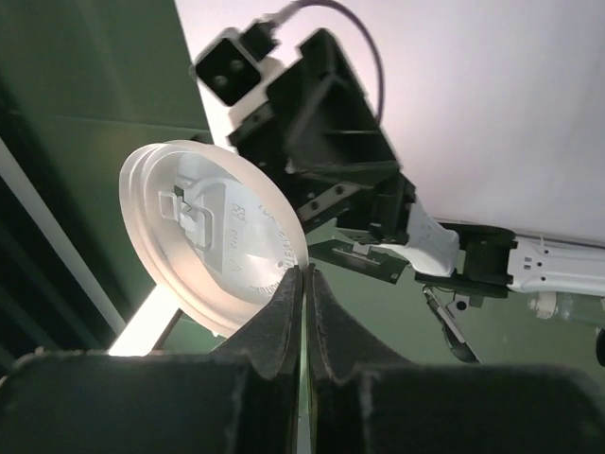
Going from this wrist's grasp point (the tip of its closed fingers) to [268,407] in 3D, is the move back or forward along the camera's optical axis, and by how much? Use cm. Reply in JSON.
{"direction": "back", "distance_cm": 10.2}

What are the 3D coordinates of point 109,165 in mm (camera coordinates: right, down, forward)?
(-666, -210, 1411)

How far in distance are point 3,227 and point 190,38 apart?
1.199 meters

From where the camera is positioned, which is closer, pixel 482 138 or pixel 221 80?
pixel 221 80

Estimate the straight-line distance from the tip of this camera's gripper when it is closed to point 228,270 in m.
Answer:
0.043

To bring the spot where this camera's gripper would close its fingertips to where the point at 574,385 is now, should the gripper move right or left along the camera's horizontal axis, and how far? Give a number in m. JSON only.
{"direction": "right", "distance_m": 0.021}

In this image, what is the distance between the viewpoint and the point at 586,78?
1.971 ft

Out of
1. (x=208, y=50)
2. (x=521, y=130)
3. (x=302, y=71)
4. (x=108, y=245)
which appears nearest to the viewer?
(x=302, y=71)

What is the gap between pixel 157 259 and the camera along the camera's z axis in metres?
0.180

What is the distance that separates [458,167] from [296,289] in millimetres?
735

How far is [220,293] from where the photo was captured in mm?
183

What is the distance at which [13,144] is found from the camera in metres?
1.451

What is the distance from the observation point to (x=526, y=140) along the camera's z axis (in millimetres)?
694

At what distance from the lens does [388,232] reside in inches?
14.82

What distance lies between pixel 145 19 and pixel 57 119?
563mm

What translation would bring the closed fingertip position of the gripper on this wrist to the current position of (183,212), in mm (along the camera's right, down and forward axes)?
(-50, -23, 22)

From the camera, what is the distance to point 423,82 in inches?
27.08

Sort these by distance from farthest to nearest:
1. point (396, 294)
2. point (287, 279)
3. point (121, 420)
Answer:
point (396, 294), point (287, 279), point (121, 420)

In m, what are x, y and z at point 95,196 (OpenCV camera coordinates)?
(-0.785, -0.116, 1.556)

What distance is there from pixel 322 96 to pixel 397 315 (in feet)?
3.750

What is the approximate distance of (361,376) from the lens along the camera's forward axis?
0.111 feet

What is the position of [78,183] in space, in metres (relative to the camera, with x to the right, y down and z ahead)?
(-0.842, -0.162, 1.542)

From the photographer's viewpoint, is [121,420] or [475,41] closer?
[121,420]

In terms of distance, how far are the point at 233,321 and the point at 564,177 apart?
744 millimetres

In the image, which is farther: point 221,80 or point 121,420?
point 221,80

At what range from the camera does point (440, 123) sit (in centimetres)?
72.6

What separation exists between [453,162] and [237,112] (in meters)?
0.572
